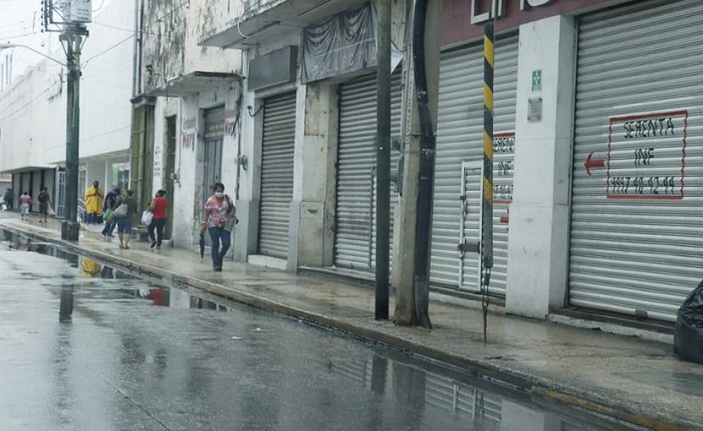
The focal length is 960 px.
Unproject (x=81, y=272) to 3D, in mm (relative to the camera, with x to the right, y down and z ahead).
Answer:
(-5821, 1236, 20672)

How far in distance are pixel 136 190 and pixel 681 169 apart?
27.9 m

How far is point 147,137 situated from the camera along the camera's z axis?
35938mm

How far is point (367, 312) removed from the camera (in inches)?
543

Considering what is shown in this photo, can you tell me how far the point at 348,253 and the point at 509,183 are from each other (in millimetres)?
6293

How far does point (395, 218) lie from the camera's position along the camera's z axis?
16594mm

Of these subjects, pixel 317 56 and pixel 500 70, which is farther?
pixel 317 56

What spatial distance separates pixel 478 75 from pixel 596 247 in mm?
3902

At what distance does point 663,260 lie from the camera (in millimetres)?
11781

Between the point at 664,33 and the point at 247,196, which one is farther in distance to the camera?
the point at 247,196

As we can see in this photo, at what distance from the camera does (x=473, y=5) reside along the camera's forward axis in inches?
586

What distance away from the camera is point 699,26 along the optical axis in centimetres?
1138

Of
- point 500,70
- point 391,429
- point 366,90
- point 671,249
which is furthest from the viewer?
point 366,90

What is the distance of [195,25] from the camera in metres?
29.4

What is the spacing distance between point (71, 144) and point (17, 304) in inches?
776

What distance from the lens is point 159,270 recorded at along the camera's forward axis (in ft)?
69.2

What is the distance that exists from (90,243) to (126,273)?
10.7 meters

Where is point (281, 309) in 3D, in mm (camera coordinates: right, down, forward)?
(-1068, 1444, 14648)

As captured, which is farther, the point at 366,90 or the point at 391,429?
the point at 366,90

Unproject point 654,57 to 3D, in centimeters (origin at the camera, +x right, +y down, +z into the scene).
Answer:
(381, -198, 1205)

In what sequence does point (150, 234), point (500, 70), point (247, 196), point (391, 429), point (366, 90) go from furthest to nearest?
point (150, 234), point (247, 196), point (366, 90), point (500, 70), point (391, 429)

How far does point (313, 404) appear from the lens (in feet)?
25.2

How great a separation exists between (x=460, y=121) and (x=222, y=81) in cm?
1187
